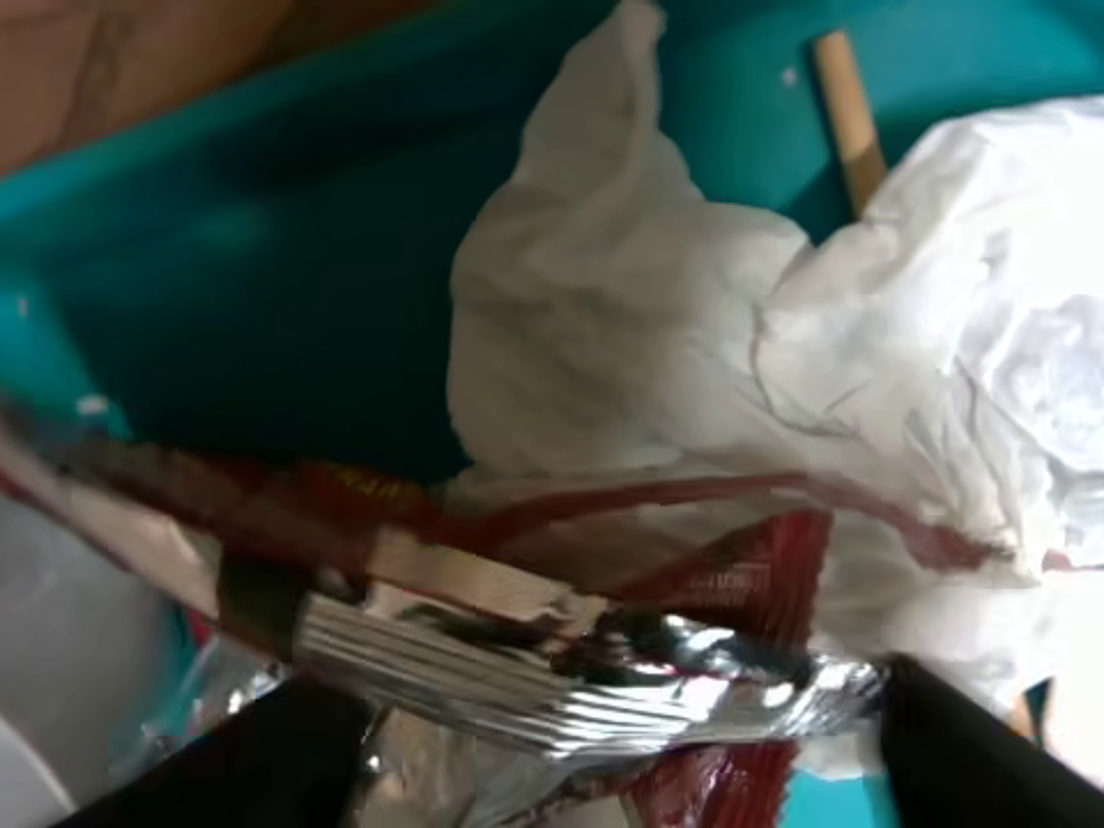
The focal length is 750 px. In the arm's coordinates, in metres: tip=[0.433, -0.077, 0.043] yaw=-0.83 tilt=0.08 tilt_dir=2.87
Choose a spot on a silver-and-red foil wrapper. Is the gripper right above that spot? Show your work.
Silver-and-red foil wrapper: pixel (532, 668)
Where the gripper would land: (619, 679)
Offset right in the image ≈ -0.008 m
Offset up in the image ≈ 0.013 m
Image right, in the arm's axes = (cos(yaw), sin(yaw)) = (cos(-0.83), sin(-0.83)) = (0.675, -0.738)
Image up, in the arm's axes = (-sin(yaw), cos(yaw)) = (0.738, 0.675)
Move = offset right × image right + offset up × image up = -0.008 × (0.675, -0.738) + 0.013 × (0.738, 0.675) = (0.004, 0.015) m
New position = tip + move = (0.433, -0.077) + (0.004, 0.015) = (0.437, -0.062) m
Distance to move = √(0.004² + 0.015²) = 0.016 m
Lined up (within 0.02 m)? 0.016 < 0.02, so yes
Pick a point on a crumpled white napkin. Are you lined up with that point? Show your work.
Crumpled white napkin: pixel (992, 346)
Where the gripper would land: (619, 679)
Offset right in the image ≈ 0.044 m
Offset up in the image ≈ 0.039 m
Image right, in the arm's axes = (cos(yaw), sin(yaw)) = (cos(-0.83), sin(-0.83)) = (0.675, -0.738)
Image up, in the arm's axes = (-sin(yaw), cos(yaw)) = (0.738, 0.675)
Move = offset right × image right + offset up × image up = 0.044 × (0.675, -0.738) + 0.039 × (0.738, 0.675) = (0.058, -0.006) m
New position = tip + move = (0.433, -0.077) + (0.058, -0.006) = (0.491, -0.083) m
Distance to move = √(0.058² + (-0.006)²) = 0.058 m
Lined up (within 0.02 m)? 0.058 ≥ 0.02, so no
